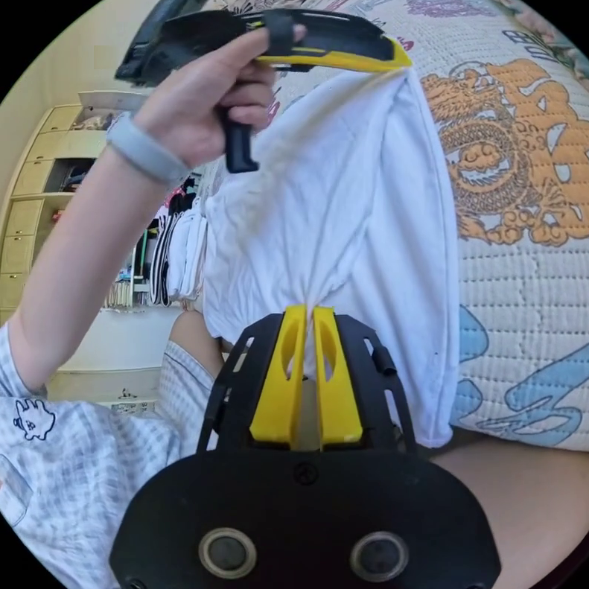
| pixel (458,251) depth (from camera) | 96 mm. |
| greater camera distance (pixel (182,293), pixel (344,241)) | Pixel (182,293). |
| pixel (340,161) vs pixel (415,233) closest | Pixel (415,233). |
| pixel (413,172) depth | 117 mm. |
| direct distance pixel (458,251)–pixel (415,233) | 30 mm. |
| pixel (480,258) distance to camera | 85 mm. |
